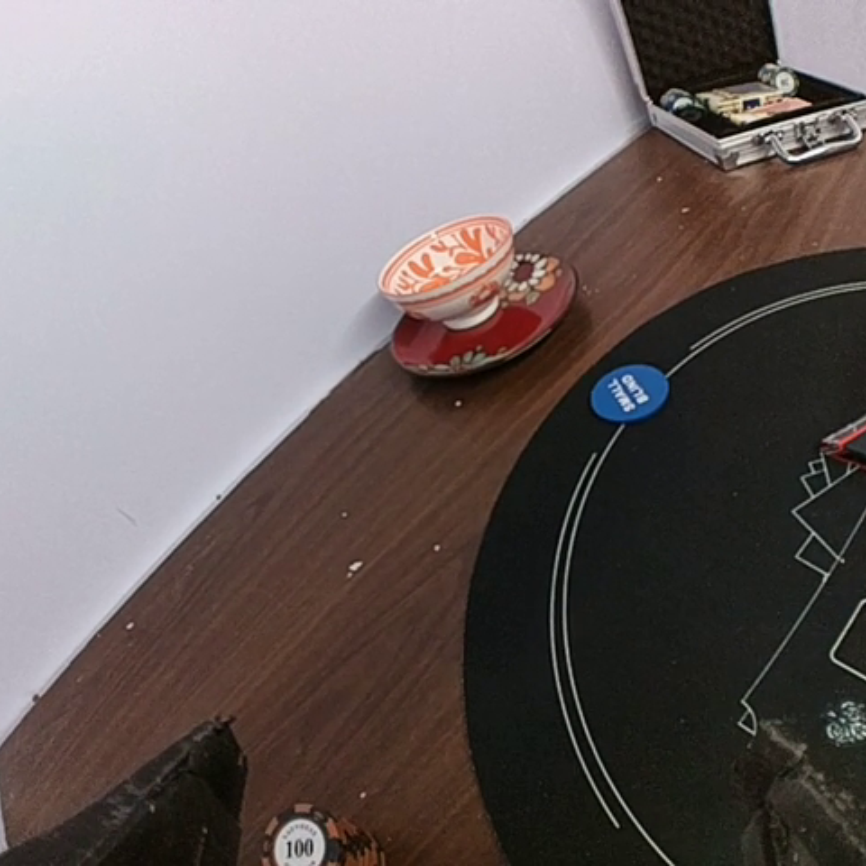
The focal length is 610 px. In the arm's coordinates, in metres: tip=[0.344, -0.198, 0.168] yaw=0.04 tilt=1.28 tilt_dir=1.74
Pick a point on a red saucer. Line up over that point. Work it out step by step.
Red saucer: at (542, 284)
Spot straight below the gripper: below the image
Error right in the image ≈ -0.010 m
Error up in the image ≈ 0.416 m
Image right, in the arm's axes = (cos(yaw), sin(yaw)) = (cos(0.04), sin(0.04)) = (0.999, 0.040)
Image up, in the arm's axes = (-sin(yaw), cos(yaw)) = (-0.040, 0.999)
Move = error right * image right + error up * image up = -0.010 * (0.999, 0.040) + 0.416 * (-0.040, 0.999) = (-0.027, 0.415) m
Target = tip + move = (0.344, -0.198) + (-0.027, 0.415) = (0.317, 0.217) m
Length of the move = sqrt((-0.027)^2 + 0.415^2) = 0.416 m
Lined up before moving (within 0.02 m)? 0.416 >= 0.02, so no
